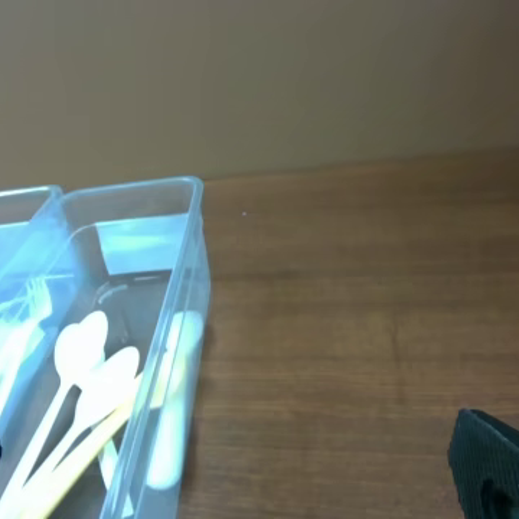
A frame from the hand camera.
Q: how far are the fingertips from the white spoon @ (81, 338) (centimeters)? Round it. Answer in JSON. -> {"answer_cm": 31}
